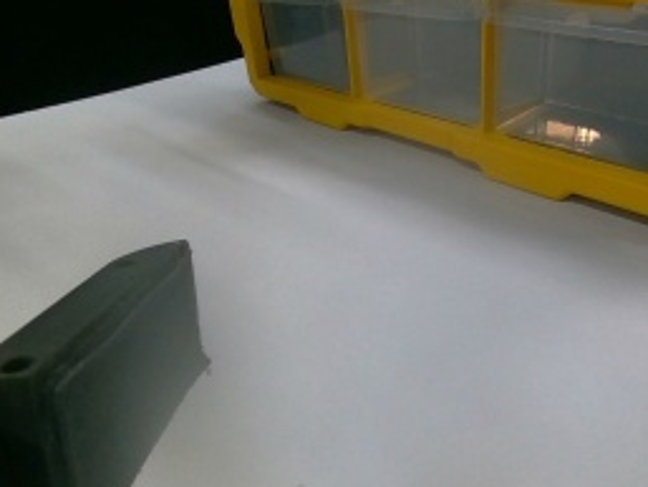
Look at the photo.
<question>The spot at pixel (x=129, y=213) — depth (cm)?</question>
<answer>Approximately 34.3cm</answer>
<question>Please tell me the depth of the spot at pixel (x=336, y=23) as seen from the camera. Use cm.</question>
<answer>Approximately 39.6cm</answer>
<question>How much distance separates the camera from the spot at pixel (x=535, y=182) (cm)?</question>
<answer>Approximately 29.6cm</answer>
